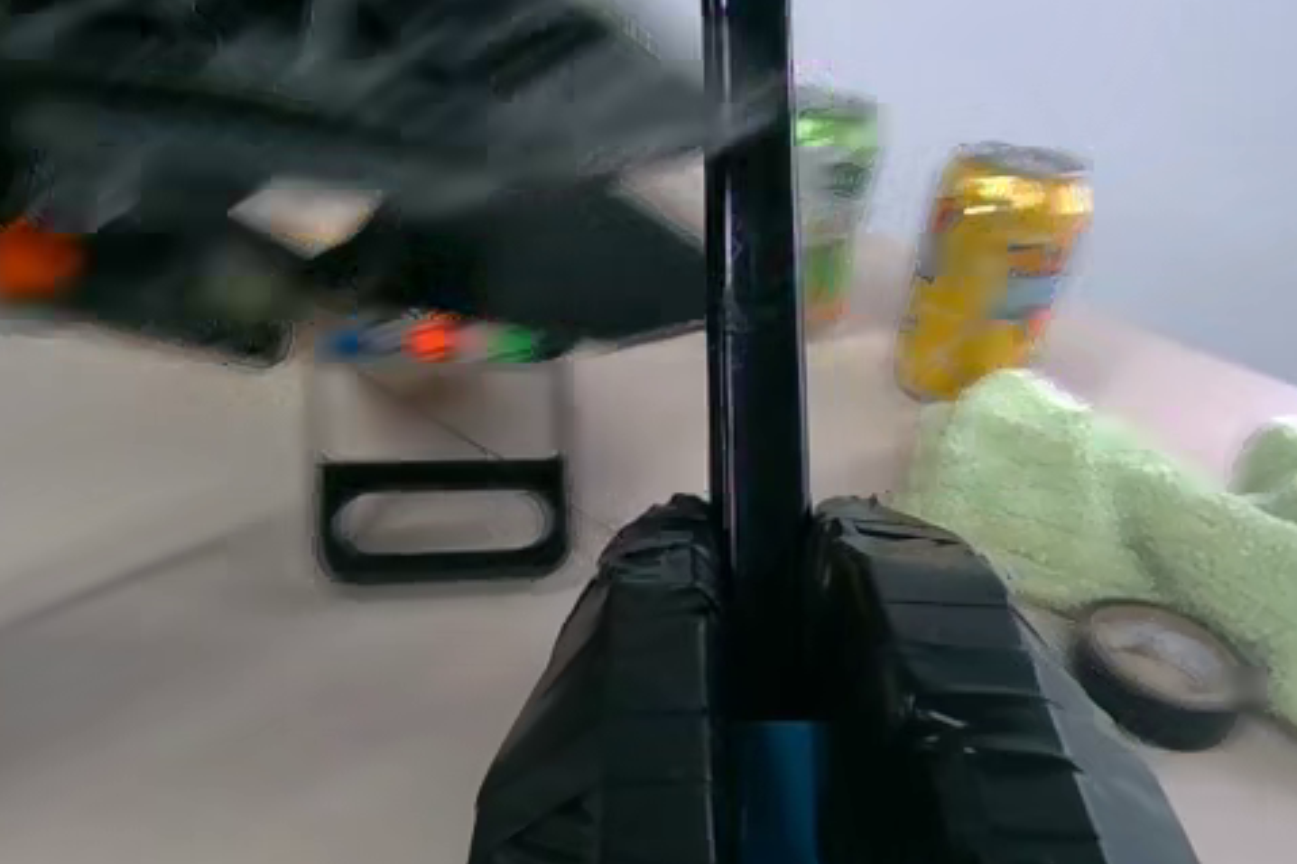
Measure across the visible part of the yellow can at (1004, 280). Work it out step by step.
Physical size ≈ 5.7 cm
Edges: (917, 251), (1054, 297)
Size in pixels = sqrt((1054 - 917)^2 + (297 - 251)^2) = 145 px
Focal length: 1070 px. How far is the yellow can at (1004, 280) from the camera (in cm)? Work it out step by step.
Depth = focal length * physical size / size in pixels = 1070 * 5.7 / 145 = 42.1 cm
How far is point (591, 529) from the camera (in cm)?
34.0
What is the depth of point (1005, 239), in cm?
39.8
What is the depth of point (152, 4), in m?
0.11
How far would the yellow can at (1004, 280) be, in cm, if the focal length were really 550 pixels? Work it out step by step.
Depth = focal length * physical size / size in pixels = 550 * 5.7 / 145 = 21.6 cm
